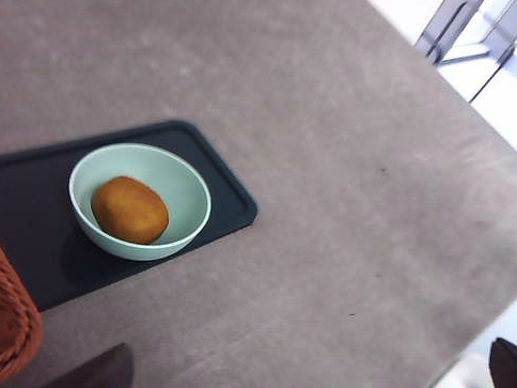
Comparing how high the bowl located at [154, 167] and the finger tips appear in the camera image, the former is higher.
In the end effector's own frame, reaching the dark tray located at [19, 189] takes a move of 27.3 centimetres left, 4.5 centimetres down and 33.3 centimetres forward.
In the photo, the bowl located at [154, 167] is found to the left of the gripper.
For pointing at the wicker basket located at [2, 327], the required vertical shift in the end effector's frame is down.
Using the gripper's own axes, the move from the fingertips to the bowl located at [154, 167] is 16.0 centimetres left, 3.3 centimetres down and 37.4 centimetres forward.
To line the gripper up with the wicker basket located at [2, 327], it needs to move 21.6 centimetres left.
